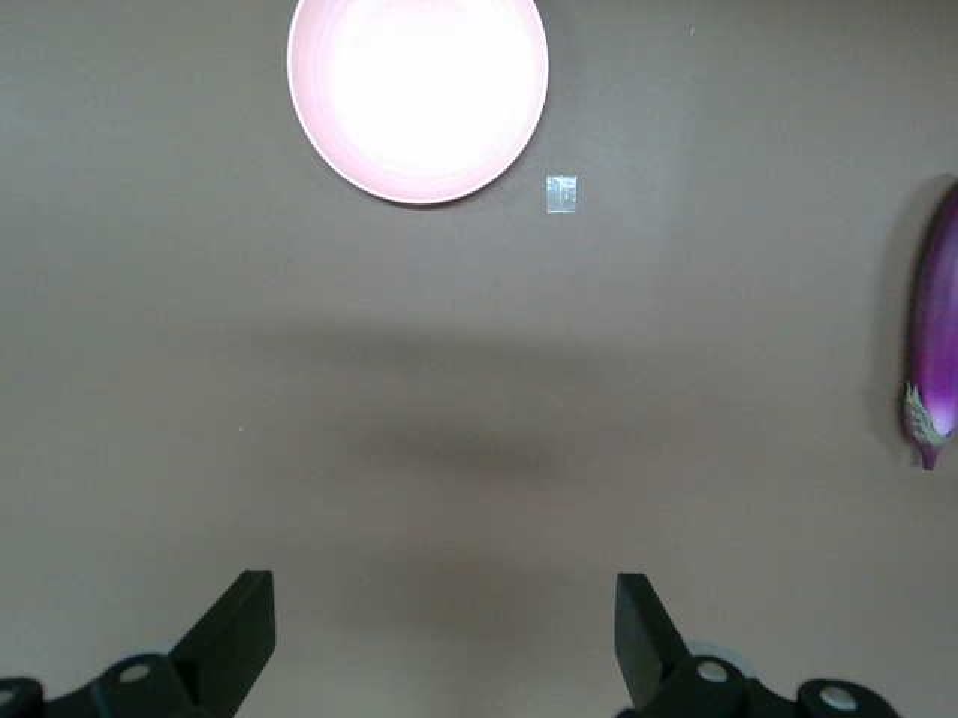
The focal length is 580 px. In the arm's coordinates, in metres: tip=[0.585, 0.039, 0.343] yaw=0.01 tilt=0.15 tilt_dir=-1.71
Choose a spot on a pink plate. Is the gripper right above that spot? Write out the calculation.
Pink plate: at (418, 91)
Spot straight below the gripper: (480, 342)
Error right in the image: about -0.044 m
Error up in the image: about 0.203 m
Image right, in the arm's axes = (cos(yaw), sin(yaw)) = (cos(0.01), sin(0.01)) = (1.000, 0.010)
Image up, in the arm's axes = (-sin(yaw), cos(yaw)) = (-0.010, 1.000)
Move = error right * image right + error up * image up = -0.044 * (1.000, 0.010) + 0.203 * (-0.010, 1.000) = (-0.046, 0.203) m
New position = tip + move = (0.585, 0.039) + (-0.046, 0.203) = (0.539, 0.242) m
Length of the move = sqrt((-0.046)^2 + 0.203^2) = 0.208 m
Lined up (within 0.02 m)? 0.208 >= 0.02, so no
